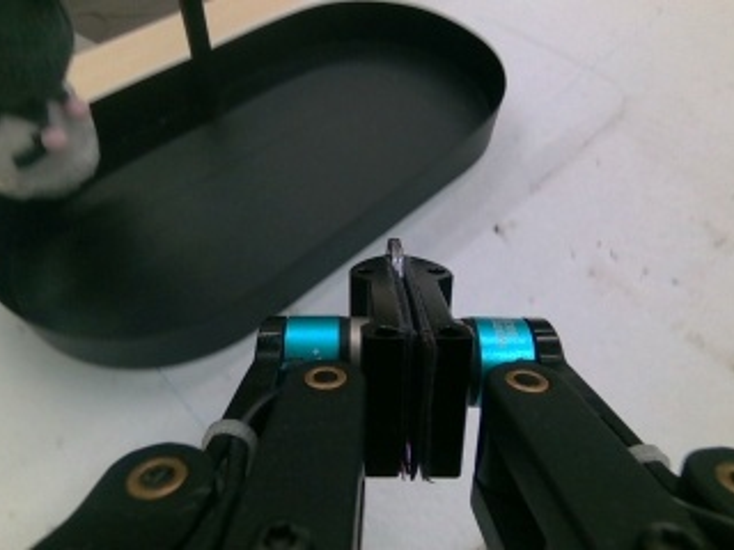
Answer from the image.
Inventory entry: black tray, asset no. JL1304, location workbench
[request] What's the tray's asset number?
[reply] JL1304
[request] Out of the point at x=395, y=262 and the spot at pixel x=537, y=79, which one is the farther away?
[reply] The spot at pixel x=537, y=79
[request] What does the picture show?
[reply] A black robotic gripper with blue parts is closed in front of a black tray on a white surface, with a blurry grey and dark object at the upper left.
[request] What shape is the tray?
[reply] A long oval with rounded ends
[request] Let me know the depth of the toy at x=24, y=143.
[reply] 19.1 centimetres
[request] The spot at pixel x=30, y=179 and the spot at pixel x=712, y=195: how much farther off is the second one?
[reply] 8.2 centimetres
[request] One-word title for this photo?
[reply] Gripper
